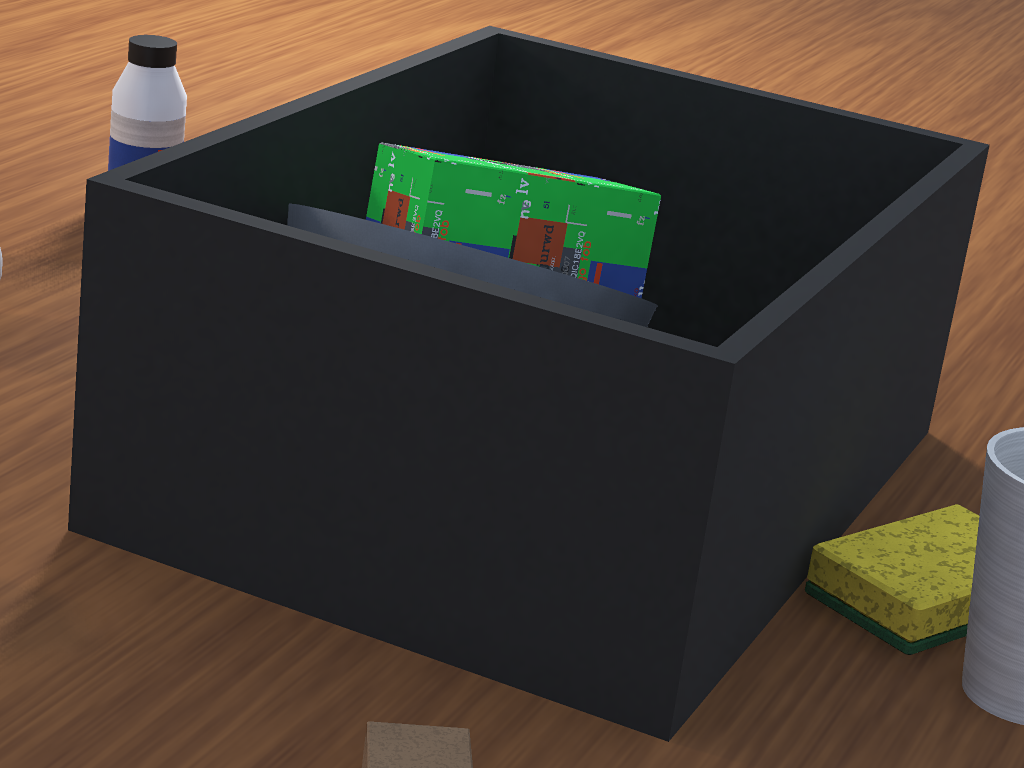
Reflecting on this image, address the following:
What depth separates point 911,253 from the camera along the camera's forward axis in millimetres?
1102

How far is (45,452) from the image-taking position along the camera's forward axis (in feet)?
3.637

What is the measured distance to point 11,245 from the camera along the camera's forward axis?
136.5cm

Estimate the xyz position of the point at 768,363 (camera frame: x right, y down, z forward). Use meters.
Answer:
(0.104, -0.008, 0.911)

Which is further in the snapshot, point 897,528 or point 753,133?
point 753,133

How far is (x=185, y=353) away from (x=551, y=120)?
0.389 metres

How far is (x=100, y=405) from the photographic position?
1.006m

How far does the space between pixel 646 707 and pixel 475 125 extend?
18.71 inches

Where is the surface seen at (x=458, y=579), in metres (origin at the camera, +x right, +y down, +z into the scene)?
(-0.023, 0.083, 0.951)

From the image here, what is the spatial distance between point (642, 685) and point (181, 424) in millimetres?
234

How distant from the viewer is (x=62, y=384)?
1.186 meters

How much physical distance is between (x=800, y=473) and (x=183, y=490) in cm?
27.6

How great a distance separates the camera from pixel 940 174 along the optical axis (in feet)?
3.747

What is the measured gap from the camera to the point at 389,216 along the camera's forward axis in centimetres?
105.0

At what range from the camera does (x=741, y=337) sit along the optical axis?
893mm

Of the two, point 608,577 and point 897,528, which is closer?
point 608,577

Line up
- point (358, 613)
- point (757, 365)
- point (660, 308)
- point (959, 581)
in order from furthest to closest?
point (660, 308)
point (959, 581)
point (358, 613)
point (757, 365)
